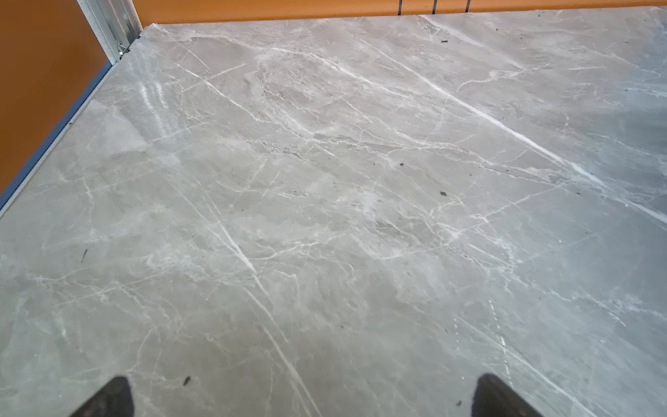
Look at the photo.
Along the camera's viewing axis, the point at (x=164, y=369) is 6.7 inches out.
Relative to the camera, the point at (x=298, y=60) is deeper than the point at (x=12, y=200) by 3.6 inches.
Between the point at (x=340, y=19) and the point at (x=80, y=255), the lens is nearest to the point at (x=80, y=255).
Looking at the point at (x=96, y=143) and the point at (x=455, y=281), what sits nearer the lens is the point at (x=455, y=281).
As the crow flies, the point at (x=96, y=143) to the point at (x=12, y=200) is 2.7 inches.
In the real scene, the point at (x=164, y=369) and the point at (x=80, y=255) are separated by 3.8 inches, point to point.
